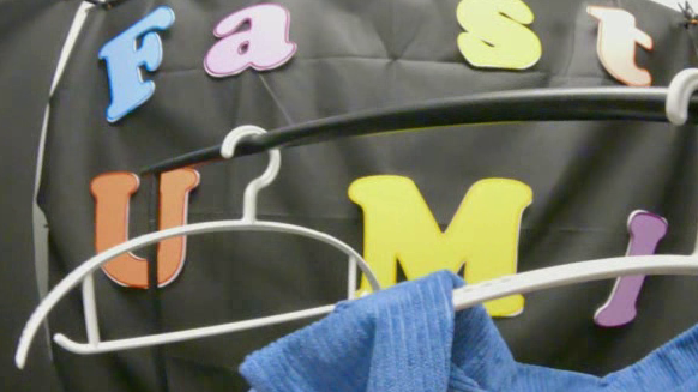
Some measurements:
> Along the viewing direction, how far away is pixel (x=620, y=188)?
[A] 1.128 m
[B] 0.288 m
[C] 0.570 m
C
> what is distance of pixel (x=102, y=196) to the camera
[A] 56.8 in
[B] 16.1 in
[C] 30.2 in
C
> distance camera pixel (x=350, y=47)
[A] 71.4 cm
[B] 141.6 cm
A
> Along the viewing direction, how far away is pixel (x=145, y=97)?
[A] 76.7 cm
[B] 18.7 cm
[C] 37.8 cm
A
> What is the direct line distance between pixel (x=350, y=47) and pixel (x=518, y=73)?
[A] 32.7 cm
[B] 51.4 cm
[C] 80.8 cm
A
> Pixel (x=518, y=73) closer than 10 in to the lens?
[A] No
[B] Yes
A
